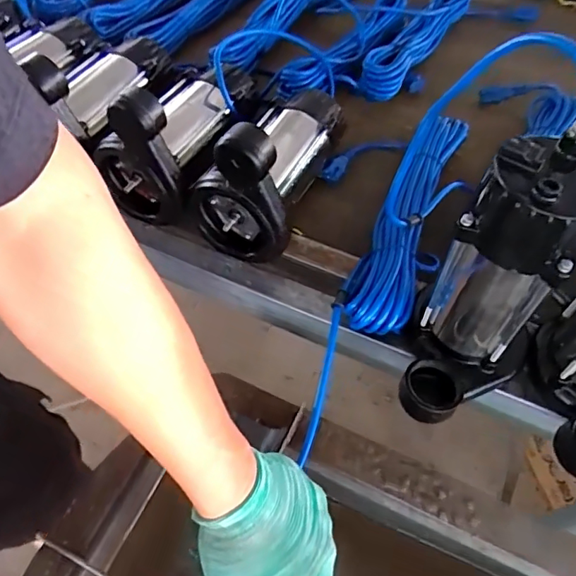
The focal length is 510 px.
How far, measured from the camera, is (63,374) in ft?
0.986

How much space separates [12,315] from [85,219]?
73 mm

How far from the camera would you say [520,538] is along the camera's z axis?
44.3cm

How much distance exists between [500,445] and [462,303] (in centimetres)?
94.1

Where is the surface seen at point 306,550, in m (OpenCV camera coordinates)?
(0.013, 0.191, 0.369)

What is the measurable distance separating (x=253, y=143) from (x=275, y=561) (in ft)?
1.174

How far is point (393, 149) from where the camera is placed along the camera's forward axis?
73.3 cm

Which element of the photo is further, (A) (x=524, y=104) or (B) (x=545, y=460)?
(B) (x=545, y=460)

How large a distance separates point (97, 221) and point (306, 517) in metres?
0.268

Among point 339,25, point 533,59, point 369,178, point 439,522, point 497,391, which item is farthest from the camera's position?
point 339,25

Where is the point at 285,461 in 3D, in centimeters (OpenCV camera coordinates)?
(-0.2, 14.3, 41.9)

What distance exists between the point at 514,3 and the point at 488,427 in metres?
0.949

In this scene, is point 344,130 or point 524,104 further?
point 524,104

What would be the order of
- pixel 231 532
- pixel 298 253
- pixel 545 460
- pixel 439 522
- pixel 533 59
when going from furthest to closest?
pixel 545 460 > pixel 533 59 > pixel 298 253 > pixel 439 522 > pixel 231 532

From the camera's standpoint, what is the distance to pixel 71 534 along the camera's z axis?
17.21 inches

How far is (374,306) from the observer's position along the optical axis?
532mm

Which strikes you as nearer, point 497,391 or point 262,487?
point 262,487

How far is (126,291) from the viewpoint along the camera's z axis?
279 millimetres

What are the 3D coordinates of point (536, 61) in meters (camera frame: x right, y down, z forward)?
(0.378, -0.345, 0.791)

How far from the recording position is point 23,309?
0.269 m

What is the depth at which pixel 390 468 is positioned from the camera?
18.86 inches

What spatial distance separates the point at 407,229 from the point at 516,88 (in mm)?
402

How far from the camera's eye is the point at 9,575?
3.695 feet
